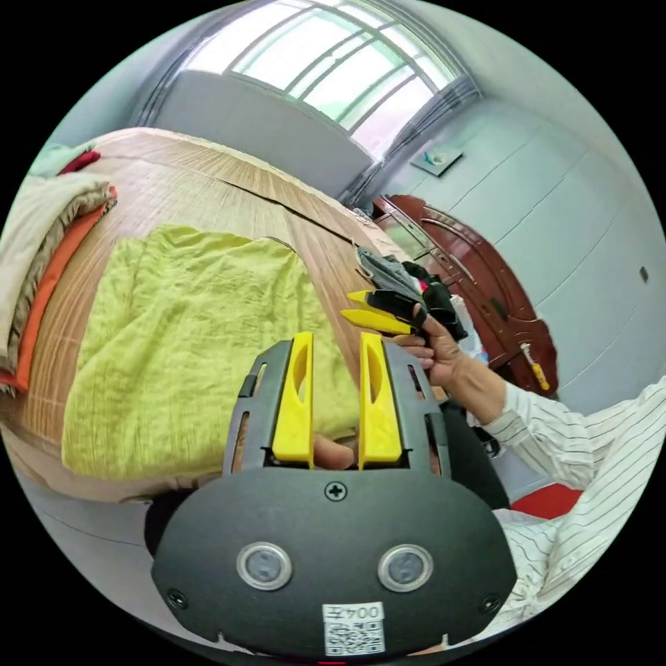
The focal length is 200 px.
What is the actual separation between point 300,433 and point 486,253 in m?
1.952

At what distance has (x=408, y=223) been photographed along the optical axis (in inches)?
68.73

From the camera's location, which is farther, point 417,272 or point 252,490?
point 417,272

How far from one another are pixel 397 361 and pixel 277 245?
16.05 inches

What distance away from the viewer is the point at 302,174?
1.873 metres

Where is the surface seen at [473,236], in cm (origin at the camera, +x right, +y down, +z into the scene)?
(125.8, -93.3, 138.0)

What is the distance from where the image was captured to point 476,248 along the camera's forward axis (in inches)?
53.29

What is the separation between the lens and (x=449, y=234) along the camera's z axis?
5.071 ft

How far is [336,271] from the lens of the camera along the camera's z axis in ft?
2.108

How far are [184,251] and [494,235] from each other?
2.153 meters

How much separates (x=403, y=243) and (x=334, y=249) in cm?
129.4

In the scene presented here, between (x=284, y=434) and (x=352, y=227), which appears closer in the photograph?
(x=284, y=434)

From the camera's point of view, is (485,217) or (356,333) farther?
(485,217)

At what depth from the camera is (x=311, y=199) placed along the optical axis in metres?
1.132

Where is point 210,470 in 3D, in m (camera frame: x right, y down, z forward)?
(-0.129, 0.134, 0.150)

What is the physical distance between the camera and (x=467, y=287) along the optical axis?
1.283 m

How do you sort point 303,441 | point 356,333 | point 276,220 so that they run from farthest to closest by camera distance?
point 276,220 → point 356,333 → point 303,441

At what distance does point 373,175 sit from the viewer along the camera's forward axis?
2065 millimetres

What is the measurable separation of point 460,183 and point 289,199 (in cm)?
200.1

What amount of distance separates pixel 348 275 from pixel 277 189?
2.248 ft

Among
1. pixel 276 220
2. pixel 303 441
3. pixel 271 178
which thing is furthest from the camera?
pixel 271 178

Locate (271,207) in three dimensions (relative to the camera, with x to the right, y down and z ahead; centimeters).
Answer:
(-25.1, -51.4, 64.3)

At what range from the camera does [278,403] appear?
0.077 m
